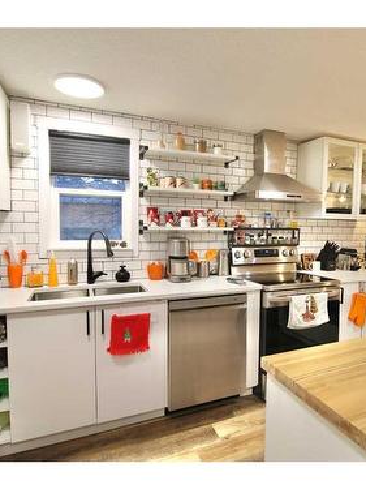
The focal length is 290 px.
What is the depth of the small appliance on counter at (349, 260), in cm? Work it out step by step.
Endpoints: (337, 262), (360, 262)
Physical span ≈ 25.4 cm
Span in pixels = 360 − 337 = 23 px
Distance from the camera = focal length × physical span / span in pixels = 290 × 25.4 / 23 = 320.3 cm
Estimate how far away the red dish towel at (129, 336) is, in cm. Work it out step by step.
Endpoints: (109, 334), (149, 334)
Physical span ≈ 25.3 cm
Span in pixels = 149 − 109 = 40 px
Distance from the camera = focal length × physical span / span in pixels = 290 × 25.3 / 40 = 183.4 cm
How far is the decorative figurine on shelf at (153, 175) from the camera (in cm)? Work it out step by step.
Endpoints: (152, 167), (152, 186)
Physical span ≈ 15.8 cm
Span in pixels = 186 − 167 = 19 px
Distance from the camera = focal length × physical span / span in pixels = 290 × 15.8 / 19 = 241.2 cm
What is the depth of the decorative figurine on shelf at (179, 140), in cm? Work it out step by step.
Endpoints: (179, 131), (179, 150)
Physical span ≈ 15.2 cm
Span in pixels = 150 − 131 = 19 px
Distance from the camera = focal length × physical span / span in pixels = 290 × 15.2 / 19 = 232.0 cm
